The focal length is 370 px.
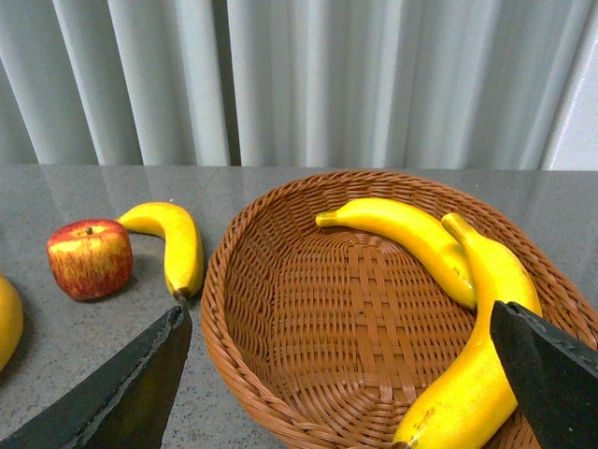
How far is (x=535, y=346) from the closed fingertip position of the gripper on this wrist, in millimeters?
49

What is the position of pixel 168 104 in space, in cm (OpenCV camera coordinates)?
(-22.4, -21.3, 63.2)

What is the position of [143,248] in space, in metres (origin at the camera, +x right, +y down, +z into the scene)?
(-0.177, 0.022, 0.420)

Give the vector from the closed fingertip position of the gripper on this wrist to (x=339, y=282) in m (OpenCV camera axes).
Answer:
(0.029, 0.027, 0.247)

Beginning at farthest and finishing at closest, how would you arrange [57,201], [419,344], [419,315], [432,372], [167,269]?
[57,201] → [167,269] → [419,315] → [419,344] → [432,372]

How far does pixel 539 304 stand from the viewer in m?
0.250

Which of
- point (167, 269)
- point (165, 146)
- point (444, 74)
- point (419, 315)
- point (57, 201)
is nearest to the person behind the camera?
point (419, 315)

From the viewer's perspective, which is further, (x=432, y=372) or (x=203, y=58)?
(x=203, y=58)

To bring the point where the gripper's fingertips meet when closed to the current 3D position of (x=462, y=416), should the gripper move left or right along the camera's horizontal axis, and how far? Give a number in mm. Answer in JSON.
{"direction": "right", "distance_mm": 75}

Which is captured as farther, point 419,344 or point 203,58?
point 203,58

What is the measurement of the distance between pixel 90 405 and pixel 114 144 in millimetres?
685

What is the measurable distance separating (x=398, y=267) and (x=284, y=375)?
0.548ft

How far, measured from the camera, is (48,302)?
1.128 feet

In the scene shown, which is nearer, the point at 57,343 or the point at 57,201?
the point at 57,343

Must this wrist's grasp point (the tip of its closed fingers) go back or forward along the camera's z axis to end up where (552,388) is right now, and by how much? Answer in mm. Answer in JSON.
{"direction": "back", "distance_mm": 21}

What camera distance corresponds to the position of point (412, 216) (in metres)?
0.378

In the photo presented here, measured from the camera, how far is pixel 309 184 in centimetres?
41.5

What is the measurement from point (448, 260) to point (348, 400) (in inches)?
5.91

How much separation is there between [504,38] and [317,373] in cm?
55.9

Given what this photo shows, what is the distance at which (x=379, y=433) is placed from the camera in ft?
0.728

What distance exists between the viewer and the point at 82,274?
0.321m

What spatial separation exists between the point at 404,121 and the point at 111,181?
1.597 feet

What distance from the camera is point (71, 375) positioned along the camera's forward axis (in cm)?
27.3

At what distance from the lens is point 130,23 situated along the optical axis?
1.778 ft

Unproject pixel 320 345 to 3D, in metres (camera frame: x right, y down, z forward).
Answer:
(0.015, 0.088, 0.281)

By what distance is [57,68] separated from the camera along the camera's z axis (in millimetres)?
599

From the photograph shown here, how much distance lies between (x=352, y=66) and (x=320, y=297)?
414 mm
